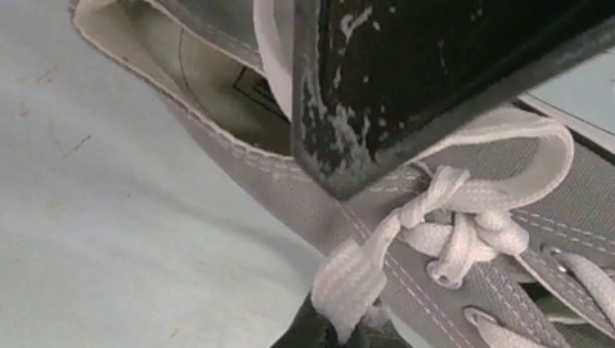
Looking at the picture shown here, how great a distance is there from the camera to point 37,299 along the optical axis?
0.271 meters

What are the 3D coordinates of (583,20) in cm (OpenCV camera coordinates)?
(3.0, -1.6, 6.9)

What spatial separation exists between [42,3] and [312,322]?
19.2cm

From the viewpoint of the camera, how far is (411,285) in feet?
0.546

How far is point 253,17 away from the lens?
173mm

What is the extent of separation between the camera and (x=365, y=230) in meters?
0.162

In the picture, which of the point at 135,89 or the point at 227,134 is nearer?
the point at 227,134

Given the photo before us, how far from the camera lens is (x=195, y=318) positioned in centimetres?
25.1

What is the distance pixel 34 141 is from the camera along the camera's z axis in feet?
0.856

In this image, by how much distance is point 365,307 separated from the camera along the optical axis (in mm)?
119

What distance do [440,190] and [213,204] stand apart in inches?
4.54

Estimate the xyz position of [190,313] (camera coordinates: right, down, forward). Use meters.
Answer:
(-0.044, 0.053, 0.251)

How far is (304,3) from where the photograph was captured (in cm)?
9.1

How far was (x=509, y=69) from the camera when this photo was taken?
78 millimetres

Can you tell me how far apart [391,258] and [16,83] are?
17.2 cm

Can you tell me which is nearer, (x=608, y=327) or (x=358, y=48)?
(x=358, y=48)

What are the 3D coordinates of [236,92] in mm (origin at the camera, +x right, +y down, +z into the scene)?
(-18, -21, 176)

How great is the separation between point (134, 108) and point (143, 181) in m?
0.027

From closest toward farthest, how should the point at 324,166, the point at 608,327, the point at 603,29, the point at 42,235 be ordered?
1. the point at 603,29
2. the point at 324,166
3. the point at 608,327
4. the point at 42,235

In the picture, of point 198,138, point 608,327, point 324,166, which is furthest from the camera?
point 198,138

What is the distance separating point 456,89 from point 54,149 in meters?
0.210

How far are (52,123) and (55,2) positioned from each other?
44mm

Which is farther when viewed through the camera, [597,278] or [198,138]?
[198,138]
